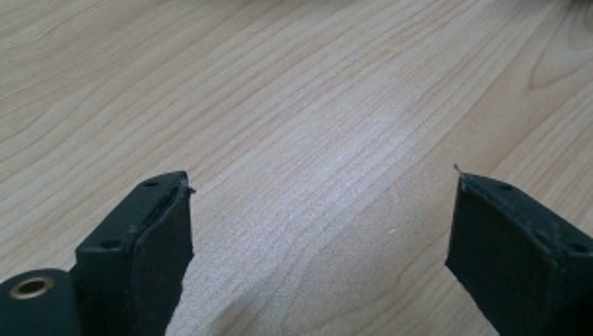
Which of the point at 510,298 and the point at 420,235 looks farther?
the point at 420,235

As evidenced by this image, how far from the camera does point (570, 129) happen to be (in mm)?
150

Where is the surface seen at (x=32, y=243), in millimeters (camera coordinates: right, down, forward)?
(-85, 24, 131)

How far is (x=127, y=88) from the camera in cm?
17.1

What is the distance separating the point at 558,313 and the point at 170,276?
0.230 ft

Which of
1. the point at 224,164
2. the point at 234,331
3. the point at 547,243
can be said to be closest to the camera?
the point at 547,243

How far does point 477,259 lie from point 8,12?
23.8 cm

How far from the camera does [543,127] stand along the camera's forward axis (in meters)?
0.15

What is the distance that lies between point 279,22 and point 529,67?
106mm

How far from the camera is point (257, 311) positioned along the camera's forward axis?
0.12 m

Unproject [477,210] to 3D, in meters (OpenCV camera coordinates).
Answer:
(0.037, 0.009, 0.087)

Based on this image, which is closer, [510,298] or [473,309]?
[510,298]

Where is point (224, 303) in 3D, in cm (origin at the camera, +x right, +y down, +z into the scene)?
(-2.0, 3.9, 11.8)

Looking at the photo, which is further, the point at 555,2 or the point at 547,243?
the point at 555,2

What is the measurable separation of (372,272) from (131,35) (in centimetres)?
15.0

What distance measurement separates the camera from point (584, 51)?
0.17 meters

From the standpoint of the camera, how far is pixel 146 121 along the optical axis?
6.30 inches

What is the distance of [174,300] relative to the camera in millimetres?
87

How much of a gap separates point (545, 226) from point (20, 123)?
178 millimetres

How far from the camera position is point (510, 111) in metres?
0.16

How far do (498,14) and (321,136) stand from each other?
4.10 inches

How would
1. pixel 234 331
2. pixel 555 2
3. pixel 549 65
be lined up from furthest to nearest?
pixel 555 2
pixel 549 65
pixel 234 331

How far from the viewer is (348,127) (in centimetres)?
15.4
